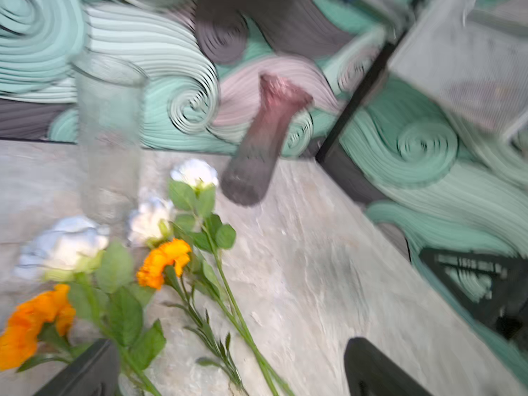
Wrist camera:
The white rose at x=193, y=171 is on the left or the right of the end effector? left
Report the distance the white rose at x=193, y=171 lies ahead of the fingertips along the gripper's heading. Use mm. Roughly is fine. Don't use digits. three hundred fifty-five millimetres
